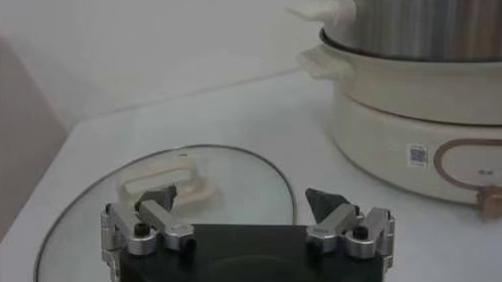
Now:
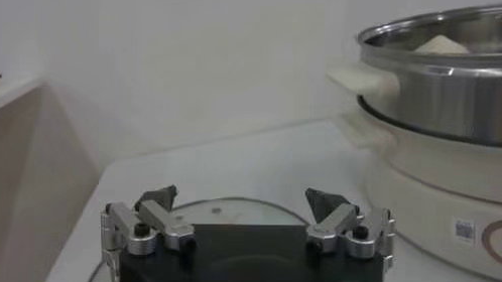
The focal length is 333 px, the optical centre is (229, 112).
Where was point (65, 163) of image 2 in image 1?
[29, 123]
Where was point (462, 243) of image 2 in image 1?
[416, 167]
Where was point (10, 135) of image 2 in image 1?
out of view
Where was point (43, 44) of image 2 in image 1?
out of view
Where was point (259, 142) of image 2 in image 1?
[229, 94]
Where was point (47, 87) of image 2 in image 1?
[4, 41]
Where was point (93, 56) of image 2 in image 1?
[50, 7]
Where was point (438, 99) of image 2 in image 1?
[395, 18]
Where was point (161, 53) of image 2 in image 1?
[124, 3]
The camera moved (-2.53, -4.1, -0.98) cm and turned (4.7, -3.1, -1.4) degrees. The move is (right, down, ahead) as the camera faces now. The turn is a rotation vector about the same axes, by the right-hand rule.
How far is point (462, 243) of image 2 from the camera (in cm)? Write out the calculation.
In image 1: (416, 167)
Lens distortion: small
With the camera's turn undone = (416, 167) rotated by (-4.7, 3.1, 1.4) degrees = (442, 203)
Shift in y = 203 - 243 = -40 px
Pixels from centre = 203 - 112 = 91 px
Depth = (focal length × move down - pixels from centre × move ahead) / shift = (333 × (-4.1) - 91 × (-0.98)) / (-40) = (-1365.3 - (-89.18)) / (-40) = -1276.12 / (-40) = 31.9 cm
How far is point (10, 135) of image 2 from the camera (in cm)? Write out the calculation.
In image 1: out of view, so can't triangulate
Estimated depth ≈ 68.8 cm
